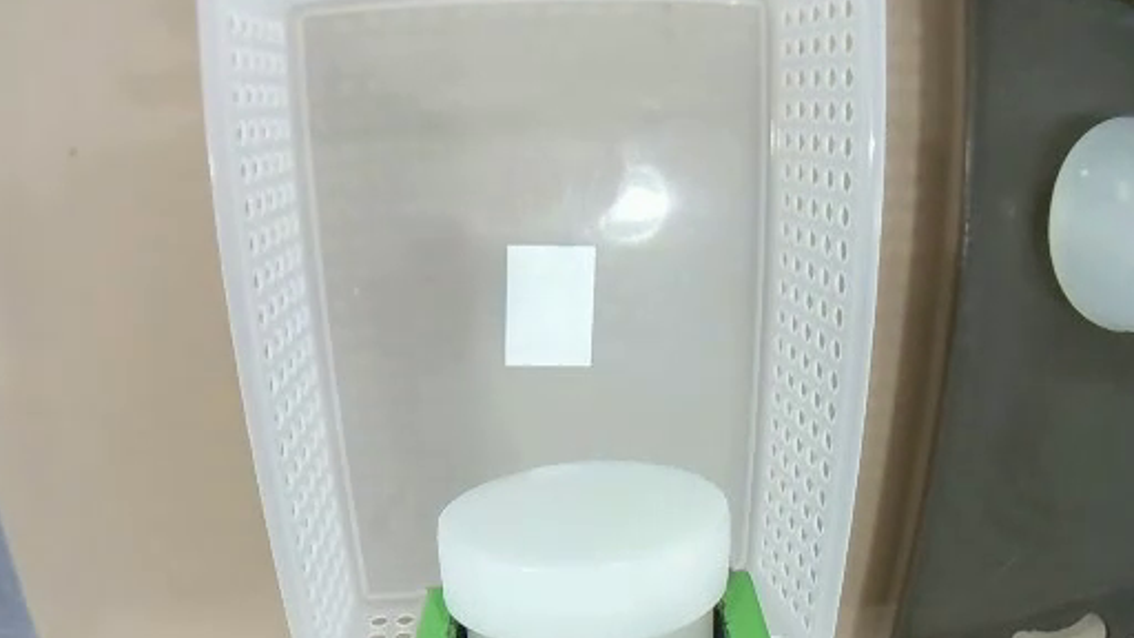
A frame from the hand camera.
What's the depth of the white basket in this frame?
Approximately 293 millimetres.
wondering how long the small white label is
Looks like 49 millimetres.
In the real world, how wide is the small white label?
roughly 34 millimetres
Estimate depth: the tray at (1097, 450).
The camera is 378 millimetres from the tray at (1097, 450).
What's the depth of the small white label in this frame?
316 millimetres from the camera.
